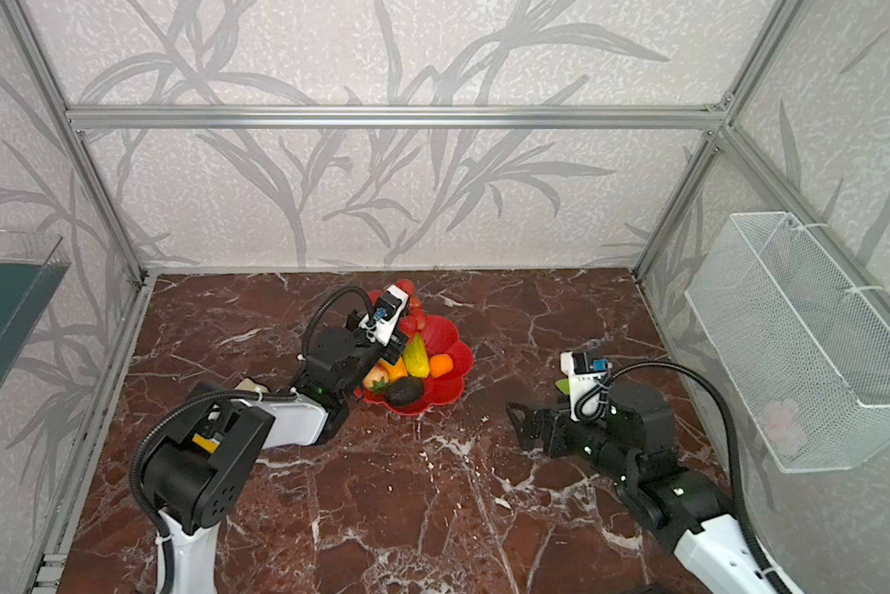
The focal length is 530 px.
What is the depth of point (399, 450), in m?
0.954
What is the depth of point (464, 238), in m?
1.223
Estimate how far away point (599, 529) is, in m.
0.871
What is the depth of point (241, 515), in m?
0.881
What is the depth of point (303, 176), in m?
1.084
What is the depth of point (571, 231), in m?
1.209
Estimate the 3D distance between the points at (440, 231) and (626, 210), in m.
0.405
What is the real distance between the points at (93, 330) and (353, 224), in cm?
59.7
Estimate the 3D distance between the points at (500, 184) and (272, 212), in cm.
49.0
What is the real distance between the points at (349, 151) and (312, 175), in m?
0.096
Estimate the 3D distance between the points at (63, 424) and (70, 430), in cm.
2.1
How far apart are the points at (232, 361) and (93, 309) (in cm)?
31.4
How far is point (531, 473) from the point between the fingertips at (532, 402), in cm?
19.4
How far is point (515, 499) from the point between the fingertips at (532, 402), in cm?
20.2
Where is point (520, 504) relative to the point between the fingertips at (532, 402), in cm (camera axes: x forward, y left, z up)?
9.2, -0.8, -18.8
